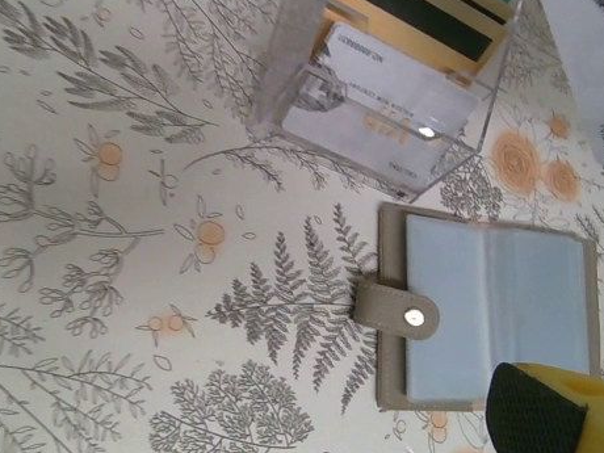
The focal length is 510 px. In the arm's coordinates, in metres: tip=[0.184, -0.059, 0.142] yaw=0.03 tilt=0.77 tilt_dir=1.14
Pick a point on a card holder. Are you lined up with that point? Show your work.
Card holder: at (495, 327)
Going straight down, the gripper lands at: (114, 352)
Error right in the image ≈ 0.204 m
Error up in the image ≈ 0.005 m
Image right, in the arm's axes = (cos(yaw), sin(yaw)) = (cos(0.03), sin(0.03)) = (1.000, 0.030)
Image up, in the arm's axes = (-sin(yaw), cos(yaw)) = (-0.030, 1.000)
Move = error right * image right + error up * image up = 0.204 * (1.000, 0.030) + 0.005 * (-0.030, 1.000) = (0.204, 0.011) m
New position = tip + move = (0.184, -0.059) + (0.204, 0.011) = (0.388, -0.048) m
Length of the move = sqrt(0.204^2 + 0.011^2) = 0.204 m
Lined up (within 0.02 m)? 0.204 >= 0.02, so no
